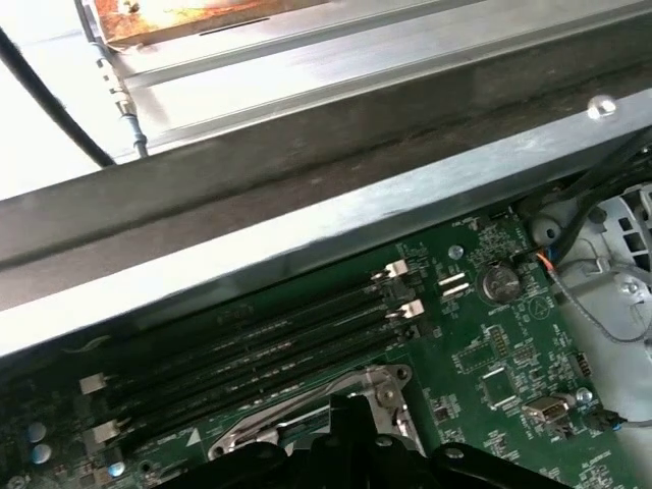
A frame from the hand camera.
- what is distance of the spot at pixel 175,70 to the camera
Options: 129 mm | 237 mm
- 237 mm
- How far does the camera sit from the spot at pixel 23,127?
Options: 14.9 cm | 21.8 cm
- 21.8 cm
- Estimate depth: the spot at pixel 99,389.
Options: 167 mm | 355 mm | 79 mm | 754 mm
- 167 mm
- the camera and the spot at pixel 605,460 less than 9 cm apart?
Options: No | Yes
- No
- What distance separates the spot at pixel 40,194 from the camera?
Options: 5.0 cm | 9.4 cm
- 5.0 cm
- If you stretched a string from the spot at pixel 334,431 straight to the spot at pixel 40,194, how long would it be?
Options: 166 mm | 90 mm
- 90 mm
